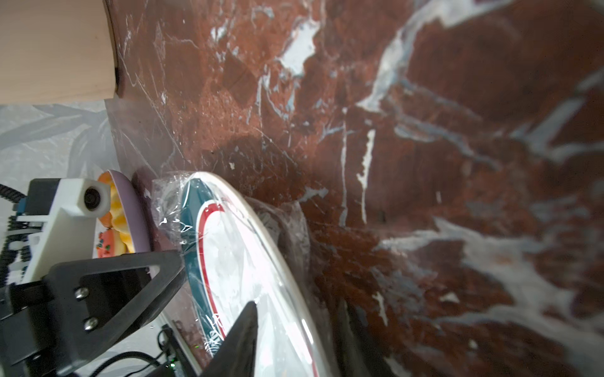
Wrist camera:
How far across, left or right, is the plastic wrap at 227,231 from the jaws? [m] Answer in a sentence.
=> With respect to the gripper tips, the lateral displacement of the plastic wrap at 227,231 is 0.04 m to the left.
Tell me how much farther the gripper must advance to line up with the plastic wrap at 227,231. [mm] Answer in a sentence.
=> Along the gripper's pointing direction, the plastic wrap at 227,231 lies ahead of the fingertips by 48 mm.
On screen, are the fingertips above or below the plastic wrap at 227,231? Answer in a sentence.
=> The fingertips appear below the plastic wrap at 227,231 in the camera image.
